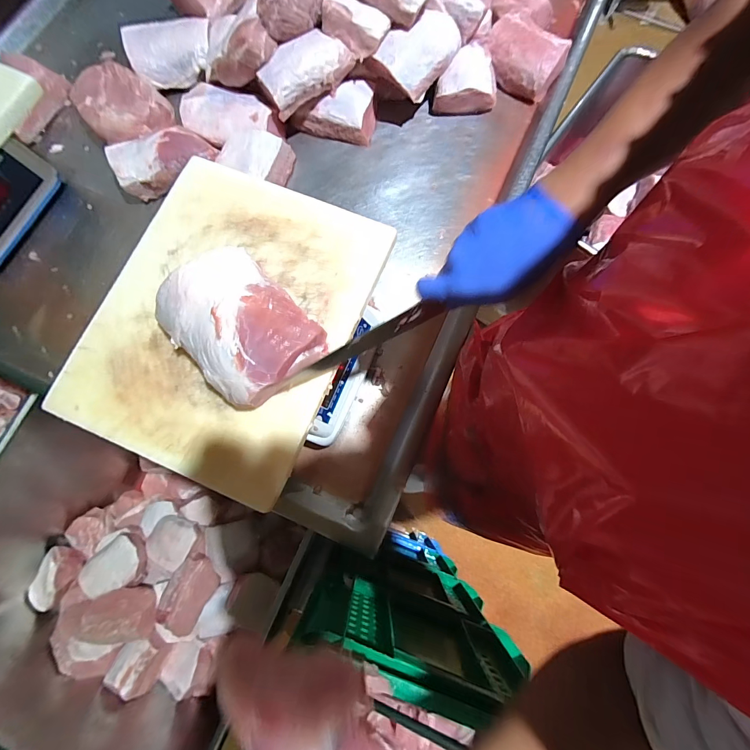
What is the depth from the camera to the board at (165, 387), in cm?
43.6
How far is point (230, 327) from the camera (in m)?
0.369
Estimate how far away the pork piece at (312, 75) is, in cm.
63.4
